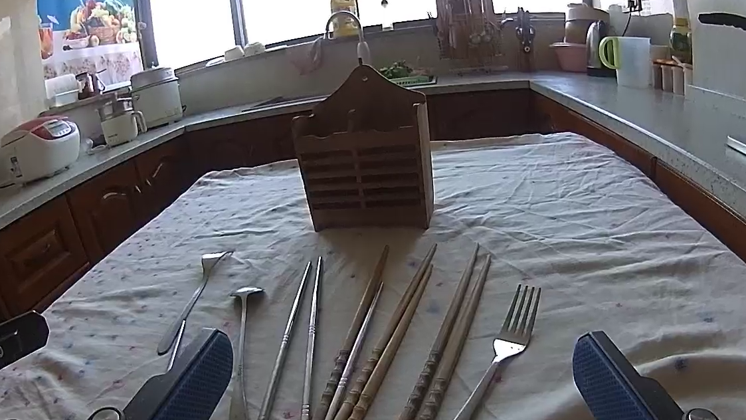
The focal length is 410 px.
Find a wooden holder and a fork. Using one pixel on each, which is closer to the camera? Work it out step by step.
Wooden holder: at (364, 155), depth: about 44.1 cm
Fork: at (515, 331), depth: about 27.7 cm
Compare the depths: 27.7 < 44.1
Answer: fork
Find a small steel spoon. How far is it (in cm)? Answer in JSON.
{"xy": [238, 407], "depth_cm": 23.4}
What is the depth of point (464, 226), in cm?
44.8
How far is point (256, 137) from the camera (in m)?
1.55
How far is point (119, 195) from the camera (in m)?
1.17
